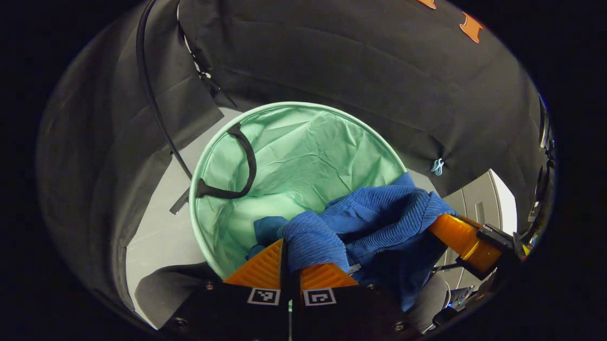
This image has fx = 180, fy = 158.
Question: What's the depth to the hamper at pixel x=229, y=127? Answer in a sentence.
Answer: It's 8.9 inches away.

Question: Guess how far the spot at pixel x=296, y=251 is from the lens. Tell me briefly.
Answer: Maybe 4.9 inches.

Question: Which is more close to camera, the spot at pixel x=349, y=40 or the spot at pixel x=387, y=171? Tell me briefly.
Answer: Closer: the spot at pixel x=387, y=171

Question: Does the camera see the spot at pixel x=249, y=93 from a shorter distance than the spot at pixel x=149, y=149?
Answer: no

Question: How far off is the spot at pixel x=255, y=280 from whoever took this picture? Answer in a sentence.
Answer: I'd estimate 3.4 inches.

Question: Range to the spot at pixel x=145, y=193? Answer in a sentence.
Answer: I'd estimate 19.9 inches.

